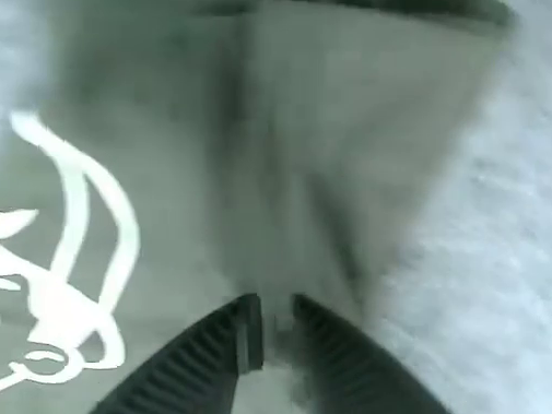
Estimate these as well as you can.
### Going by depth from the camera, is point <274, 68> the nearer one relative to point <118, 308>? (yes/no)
Yes

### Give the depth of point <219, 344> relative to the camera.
Approx. 11 cm

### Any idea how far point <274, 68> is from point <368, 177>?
Approx. 5 cm

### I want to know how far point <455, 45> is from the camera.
Approx. 16 cm

